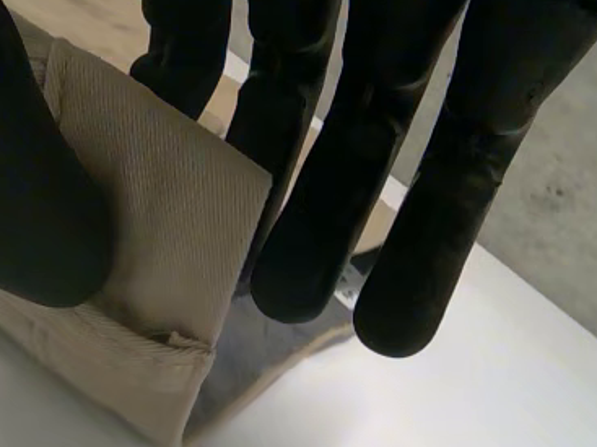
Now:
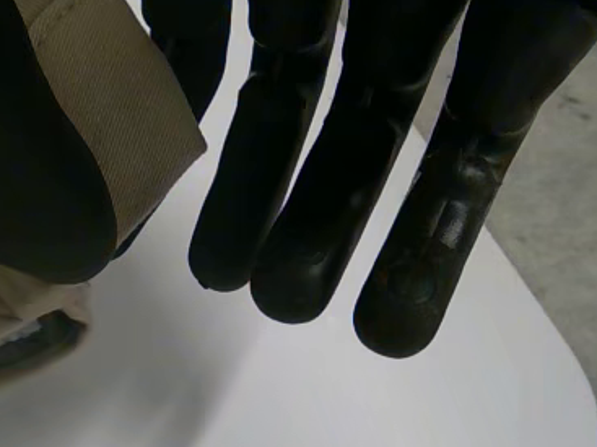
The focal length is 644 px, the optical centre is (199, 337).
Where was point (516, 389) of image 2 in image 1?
out of view
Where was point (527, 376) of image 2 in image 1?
out of view
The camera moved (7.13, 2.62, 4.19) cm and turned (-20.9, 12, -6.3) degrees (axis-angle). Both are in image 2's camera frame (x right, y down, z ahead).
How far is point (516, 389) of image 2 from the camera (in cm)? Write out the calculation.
In image 1: out of view, so can't triangulate
Depth by eye: about 42.0 cm
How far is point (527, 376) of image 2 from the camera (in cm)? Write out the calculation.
In image 1: out of view, so can't triangulate
Depth by eye: about 45.2 cm
